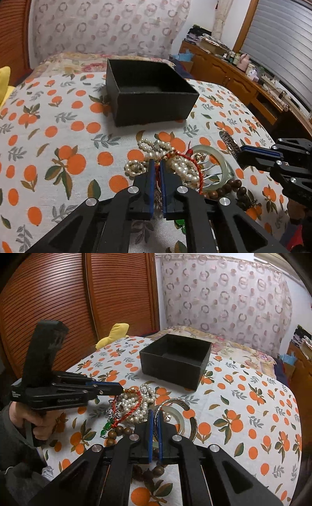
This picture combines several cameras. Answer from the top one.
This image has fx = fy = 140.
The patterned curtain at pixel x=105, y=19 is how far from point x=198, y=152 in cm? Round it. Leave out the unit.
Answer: 205
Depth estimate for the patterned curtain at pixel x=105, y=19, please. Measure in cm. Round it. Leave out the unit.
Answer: 134
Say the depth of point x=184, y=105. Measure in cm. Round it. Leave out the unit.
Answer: 21
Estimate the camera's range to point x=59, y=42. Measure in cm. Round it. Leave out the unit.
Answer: 127
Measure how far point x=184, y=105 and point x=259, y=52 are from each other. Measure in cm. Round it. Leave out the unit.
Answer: 199
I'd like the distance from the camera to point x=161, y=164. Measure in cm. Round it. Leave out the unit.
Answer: 11
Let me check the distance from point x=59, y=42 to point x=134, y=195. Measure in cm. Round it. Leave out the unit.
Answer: 218
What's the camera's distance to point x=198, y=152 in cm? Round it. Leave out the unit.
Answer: 19
